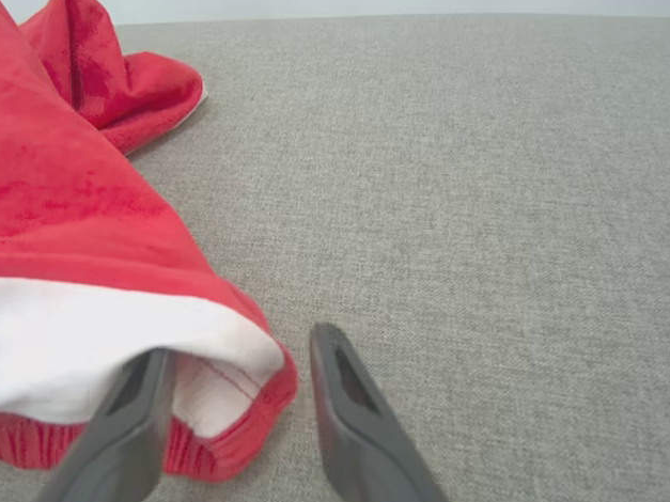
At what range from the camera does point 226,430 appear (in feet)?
0.393

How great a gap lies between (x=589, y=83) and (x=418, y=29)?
11.6 centimetres

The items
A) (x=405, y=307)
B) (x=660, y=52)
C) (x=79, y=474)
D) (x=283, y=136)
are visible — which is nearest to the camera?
(x=79, y=474)

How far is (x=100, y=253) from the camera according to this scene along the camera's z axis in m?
0.132

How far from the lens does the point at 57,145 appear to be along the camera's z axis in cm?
15.4

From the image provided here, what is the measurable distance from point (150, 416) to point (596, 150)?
0.669ft

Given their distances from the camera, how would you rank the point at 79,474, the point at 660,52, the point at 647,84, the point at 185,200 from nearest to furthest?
the point at 79,474 → the point at 185,200 → the point at 647,84 → the point at 660,52

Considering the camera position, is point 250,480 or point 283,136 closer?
point 250,480

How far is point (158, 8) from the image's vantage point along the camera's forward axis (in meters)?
0.597

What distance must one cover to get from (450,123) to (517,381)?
0.131 m

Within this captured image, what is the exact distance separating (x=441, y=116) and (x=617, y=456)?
0.160 meters

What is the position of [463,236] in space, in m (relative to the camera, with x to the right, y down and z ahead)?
(0.042, -0.004, 0.185)

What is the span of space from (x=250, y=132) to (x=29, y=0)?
0.539 m

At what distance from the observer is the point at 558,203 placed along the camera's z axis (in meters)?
0.197

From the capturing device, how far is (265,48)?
1.081 ft

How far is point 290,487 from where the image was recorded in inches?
4.86

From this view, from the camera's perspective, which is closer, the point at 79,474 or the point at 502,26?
the point at 79,474

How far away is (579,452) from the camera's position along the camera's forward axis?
130 mm

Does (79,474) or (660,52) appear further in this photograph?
(660,52)

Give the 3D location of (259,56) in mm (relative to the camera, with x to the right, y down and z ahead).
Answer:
(-45, -112, 319)

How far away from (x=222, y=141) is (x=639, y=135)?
0.557 ft

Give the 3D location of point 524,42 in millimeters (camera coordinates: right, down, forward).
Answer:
(103, -114, 323)

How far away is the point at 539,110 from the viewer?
0.250 m
